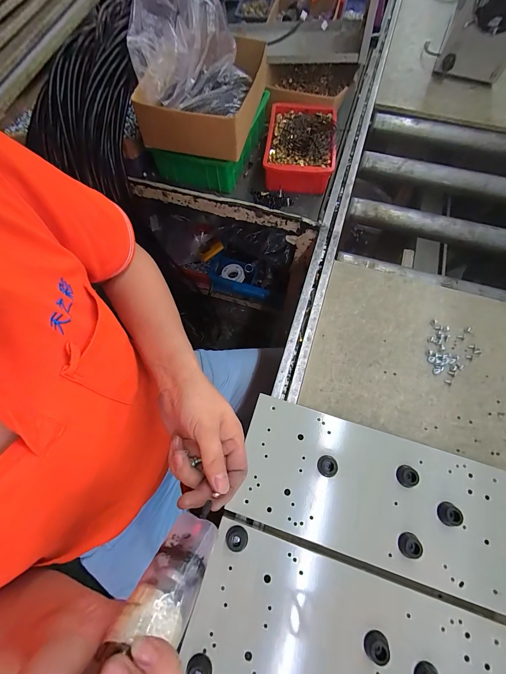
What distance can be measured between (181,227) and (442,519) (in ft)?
3.230

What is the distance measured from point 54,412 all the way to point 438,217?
70.6 cm

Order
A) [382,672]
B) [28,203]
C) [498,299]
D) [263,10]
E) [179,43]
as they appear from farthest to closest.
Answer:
[263,10] > [498,299] > [179,43] > [382,672] > [28,203]

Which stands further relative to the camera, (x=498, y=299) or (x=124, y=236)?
(x=498, y=299)

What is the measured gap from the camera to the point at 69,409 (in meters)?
0.245

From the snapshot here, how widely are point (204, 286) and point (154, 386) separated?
0.621 meters

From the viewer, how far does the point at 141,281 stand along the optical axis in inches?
15.61

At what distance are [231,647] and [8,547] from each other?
0.802 feet

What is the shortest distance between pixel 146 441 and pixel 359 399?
1.010 ft

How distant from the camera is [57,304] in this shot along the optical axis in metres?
0.233

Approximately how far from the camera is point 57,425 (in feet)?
0.764

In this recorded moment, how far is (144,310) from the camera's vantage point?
0.373 m

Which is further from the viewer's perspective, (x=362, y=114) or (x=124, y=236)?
(x=362, y=114)

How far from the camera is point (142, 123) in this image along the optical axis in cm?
45.9

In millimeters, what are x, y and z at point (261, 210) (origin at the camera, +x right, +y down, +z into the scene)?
(16, -250, 551)

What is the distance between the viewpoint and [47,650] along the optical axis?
168 millimetres

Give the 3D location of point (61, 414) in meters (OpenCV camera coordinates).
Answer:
(-0.161, 0.065, 0.236)

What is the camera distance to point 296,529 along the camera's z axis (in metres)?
0.335

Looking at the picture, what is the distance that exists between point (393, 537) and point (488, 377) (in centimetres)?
27.8

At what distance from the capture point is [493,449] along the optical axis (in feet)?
1.281

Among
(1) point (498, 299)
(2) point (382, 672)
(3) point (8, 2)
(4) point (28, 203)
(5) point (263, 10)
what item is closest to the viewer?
(4) point (28, 203)

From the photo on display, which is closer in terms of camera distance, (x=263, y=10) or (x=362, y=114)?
(x=362, y=114)

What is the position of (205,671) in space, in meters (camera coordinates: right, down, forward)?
(-0.048, 0.341, 0.287)
